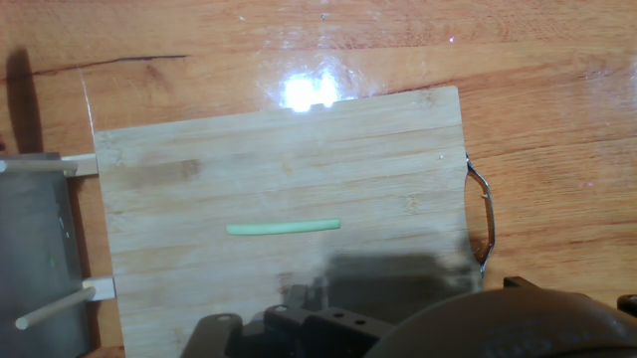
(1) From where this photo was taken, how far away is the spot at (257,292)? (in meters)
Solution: 0.41 meters, roughly.
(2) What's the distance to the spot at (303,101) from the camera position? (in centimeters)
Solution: Roughly 42 centimeters.
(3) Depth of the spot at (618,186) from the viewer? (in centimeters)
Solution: It's 42 centimeters away.
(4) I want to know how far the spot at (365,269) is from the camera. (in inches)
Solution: Somewhere near 16 inches.
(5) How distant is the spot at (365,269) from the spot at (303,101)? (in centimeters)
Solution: It's about 17 centimeters.
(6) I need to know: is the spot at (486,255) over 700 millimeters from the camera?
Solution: no
